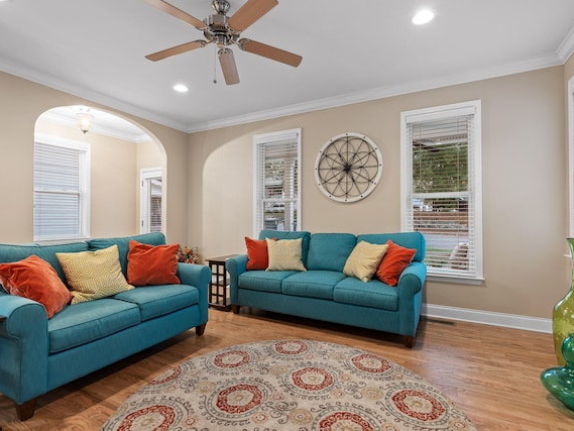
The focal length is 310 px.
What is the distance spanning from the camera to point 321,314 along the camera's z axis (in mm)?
3166

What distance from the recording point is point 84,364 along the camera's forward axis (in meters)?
2.06

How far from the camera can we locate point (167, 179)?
512cm

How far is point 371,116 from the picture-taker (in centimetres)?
395

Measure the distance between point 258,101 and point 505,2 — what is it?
2.83 metres

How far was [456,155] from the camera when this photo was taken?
3.52 metres

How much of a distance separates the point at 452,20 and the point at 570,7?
33.1 inches

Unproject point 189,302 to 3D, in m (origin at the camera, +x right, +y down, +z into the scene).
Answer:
(-0.90, 0.80, 2.88)

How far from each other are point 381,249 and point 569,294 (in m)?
1.45

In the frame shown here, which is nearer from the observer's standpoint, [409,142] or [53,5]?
[53,5]

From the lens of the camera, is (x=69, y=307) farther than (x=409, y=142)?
No

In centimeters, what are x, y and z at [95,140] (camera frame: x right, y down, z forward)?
(-343, -133, 558)

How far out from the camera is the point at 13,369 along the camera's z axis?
1755 mm

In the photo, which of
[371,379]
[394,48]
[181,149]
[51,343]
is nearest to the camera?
[51,343]

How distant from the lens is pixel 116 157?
5947mm

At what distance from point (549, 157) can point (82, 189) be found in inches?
260

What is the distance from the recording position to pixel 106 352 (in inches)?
86.3

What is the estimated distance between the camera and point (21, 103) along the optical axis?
3323mm

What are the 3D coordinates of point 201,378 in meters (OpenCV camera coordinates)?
(-0.62, 1.18, 2.26)

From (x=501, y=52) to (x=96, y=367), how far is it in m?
4.39

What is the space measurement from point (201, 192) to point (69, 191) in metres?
2.21

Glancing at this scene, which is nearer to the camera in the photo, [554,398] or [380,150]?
[554,398]

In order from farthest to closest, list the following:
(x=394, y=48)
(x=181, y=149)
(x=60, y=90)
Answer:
(x=181, y=149)
(x=60, y=90)
(x=394, y=48)
